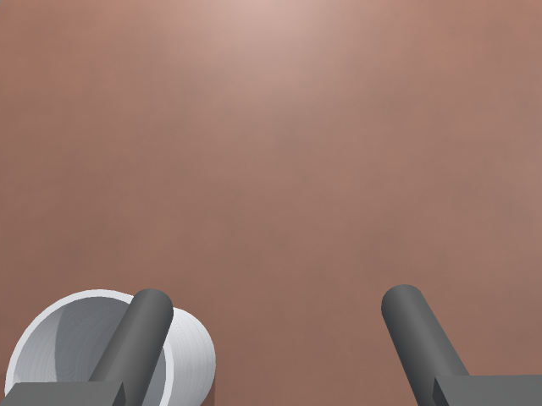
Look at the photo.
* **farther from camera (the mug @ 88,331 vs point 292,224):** Point 292,224
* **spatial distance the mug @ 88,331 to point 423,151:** 23.3 cm
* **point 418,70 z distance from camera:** 31.6 cm
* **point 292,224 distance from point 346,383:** 10.1 cm
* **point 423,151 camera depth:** 29.7 cm
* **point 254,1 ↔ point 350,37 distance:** 8.1 cm
